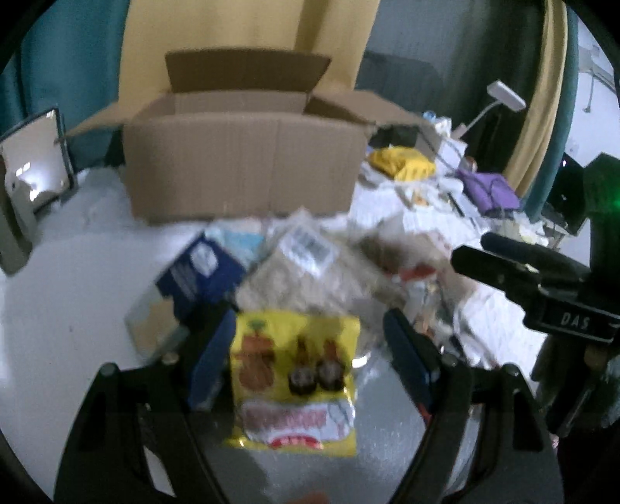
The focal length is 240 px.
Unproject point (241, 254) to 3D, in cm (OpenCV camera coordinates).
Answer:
(-4.6, 0.3, 16.2)

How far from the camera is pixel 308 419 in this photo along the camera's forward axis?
0.112 meters

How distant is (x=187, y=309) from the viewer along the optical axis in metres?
0.139

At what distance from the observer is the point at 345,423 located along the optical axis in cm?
11.3

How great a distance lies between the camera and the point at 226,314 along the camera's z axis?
0.101 m

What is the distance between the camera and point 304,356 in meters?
0.132

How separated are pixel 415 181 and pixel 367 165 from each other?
0.098 meters

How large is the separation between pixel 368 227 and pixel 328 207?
0.069 meters

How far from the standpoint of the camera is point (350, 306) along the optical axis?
0.163m

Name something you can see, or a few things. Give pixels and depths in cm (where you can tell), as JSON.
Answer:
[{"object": "dark blue packet", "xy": [201, 275], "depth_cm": 15.1}, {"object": "clear pack", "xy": [310, 268]}, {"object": "stand", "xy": [35, 171]}, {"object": "yellow snack packet", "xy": [294, 384], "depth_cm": 12.2}, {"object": "open cardboard box", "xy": [240, 171], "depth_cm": 21.9}]

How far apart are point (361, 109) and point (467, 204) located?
0.310 metres

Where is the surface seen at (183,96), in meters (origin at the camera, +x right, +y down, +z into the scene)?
(-0.220, -0.273, 0.312)

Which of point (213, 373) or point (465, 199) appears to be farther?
point (465, 199)

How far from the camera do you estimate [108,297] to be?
0.164 m

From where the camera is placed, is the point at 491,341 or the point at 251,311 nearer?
the point at 251,311

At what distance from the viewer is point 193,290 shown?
146 mm

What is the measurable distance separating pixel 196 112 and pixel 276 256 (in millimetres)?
355

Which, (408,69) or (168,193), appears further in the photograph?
(408,69)
